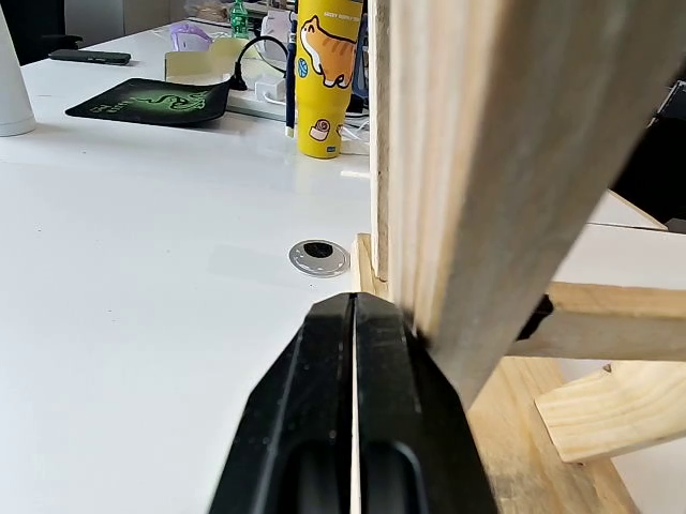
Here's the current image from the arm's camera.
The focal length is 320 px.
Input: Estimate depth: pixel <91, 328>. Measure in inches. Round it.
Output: 9 in
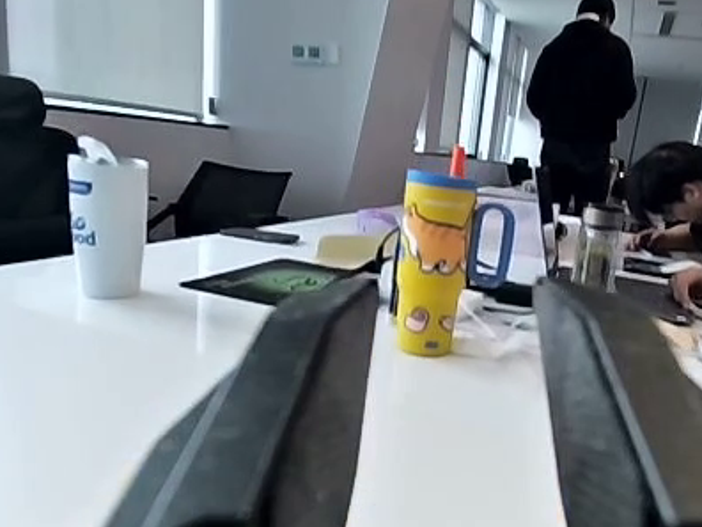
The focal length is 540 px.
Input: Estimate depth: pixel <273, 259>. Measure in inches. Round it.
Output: 41 in
